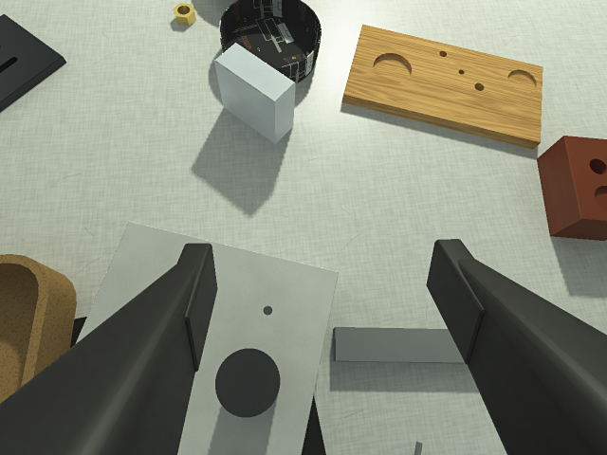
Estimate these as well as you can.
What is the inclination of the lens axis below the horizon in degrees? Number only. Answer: 68
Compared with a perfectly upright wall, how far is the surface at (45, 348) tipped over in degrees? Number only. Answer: 0
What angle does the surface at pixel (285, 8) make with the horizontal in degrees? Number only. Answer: 87
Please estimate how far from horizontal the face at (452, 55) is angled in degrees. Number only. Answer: 0
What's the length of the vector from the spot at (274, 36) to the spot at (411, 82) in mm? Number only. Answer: 149
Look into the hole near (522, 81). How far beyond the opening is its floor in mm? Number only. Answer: 3
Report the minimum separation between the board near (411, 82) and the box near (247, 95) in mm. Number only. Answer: 56
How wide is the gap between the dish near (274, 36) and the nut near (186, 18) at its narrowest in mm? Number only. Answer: 41
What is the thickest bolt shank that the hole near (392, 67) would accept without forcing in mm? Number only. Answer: 39
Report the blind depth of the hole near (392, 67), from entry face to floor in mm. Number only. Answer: 5
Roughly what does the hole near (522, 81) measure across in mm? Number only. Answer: 29
